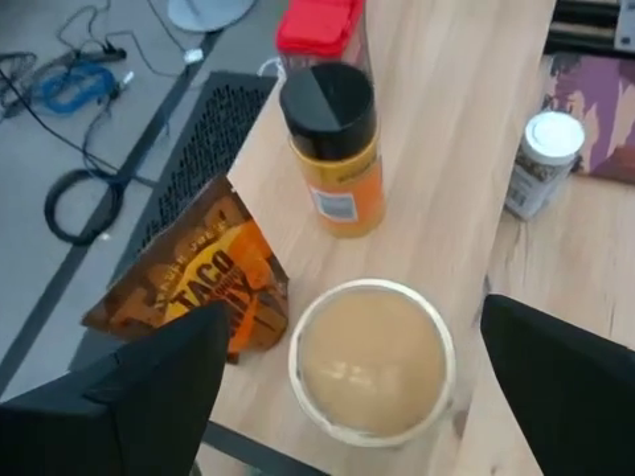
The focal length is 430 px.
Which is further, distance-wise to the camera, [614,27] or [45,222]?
[45,222]

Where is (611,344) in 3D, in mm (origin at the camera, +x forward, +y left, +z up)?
(76, -53, -19)

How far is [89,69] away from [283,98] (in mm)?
1956

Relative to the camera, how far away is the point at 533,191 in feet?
1.231

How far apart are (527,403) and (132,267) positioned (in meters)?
0.143

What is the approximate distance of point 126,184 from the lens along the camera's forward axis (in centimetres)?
152.2

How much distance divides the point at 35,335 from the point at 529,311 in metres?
1.577

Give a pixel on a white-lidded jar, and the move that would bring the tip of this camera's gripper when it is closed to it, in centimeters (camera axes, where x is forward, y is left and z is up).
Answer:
[369,357], offset (4.0, -0.7, -2.2)

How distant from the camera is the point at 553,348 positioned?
7.8cm

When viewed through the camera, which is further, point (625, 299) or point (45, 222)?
point (45, 222)

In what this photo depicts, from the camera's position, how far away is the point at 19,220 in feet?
5.036

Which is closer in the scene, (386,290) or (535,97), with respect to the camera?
(386,290)

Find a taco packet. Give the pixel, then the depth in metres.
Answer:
(195, 277), 0.202 metres

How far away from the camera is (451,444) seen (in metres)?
0.353

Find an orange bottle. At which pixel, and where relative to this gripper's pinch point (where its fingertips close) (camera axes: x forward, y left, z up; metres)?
(334, 151), offset (0.095, 0.004, 0.061)

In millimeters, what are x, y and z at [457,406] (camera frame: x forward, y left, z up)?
(366, -121, -146)

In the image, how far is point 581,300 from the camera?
384 mm

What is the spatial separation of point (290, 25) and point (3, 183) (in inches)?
70.48

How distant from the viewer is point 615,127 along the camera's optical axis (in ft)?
1.441

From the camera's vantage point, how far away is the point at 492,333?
0.101 meters
